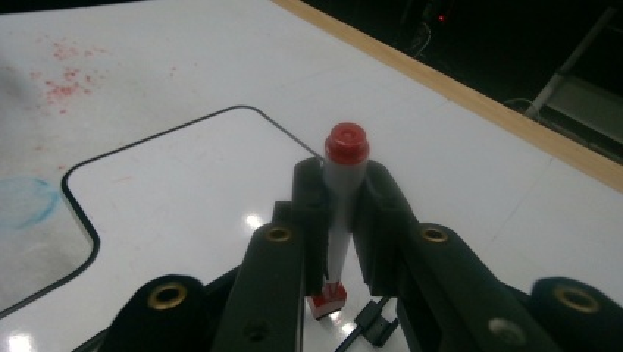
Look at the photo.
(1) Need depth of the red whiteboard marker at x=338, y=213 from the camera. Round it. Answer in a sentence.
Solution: It's roughly 9 centimeters from the lens.
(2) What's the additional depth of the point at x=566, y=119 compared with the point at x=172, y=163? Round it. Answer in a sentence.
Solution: That's about 110 centimeters.
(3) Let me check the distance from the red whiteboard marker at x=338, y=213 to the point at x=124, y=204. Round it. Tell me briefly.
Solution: Close to 17 centimeters.
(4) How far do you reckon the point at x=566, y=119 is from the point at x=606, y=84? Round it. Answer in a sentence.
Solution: They're about 18 centimeters apart.
